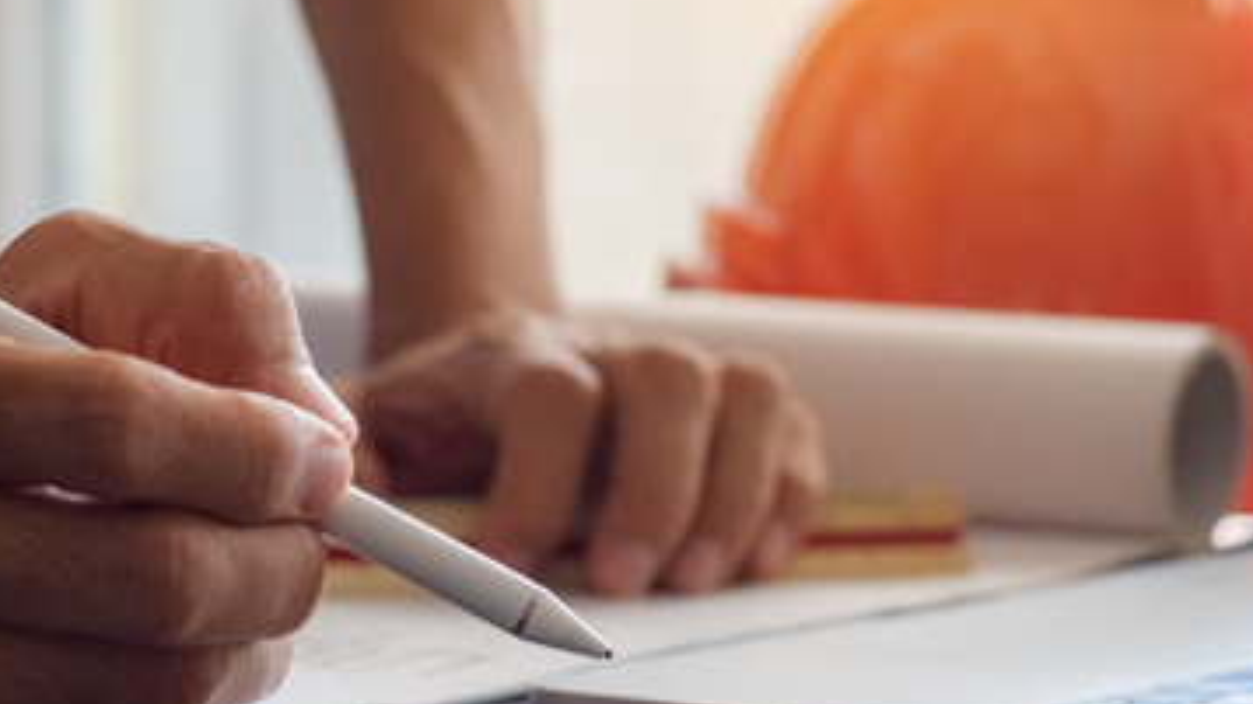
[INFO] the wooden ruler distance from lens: 37 in
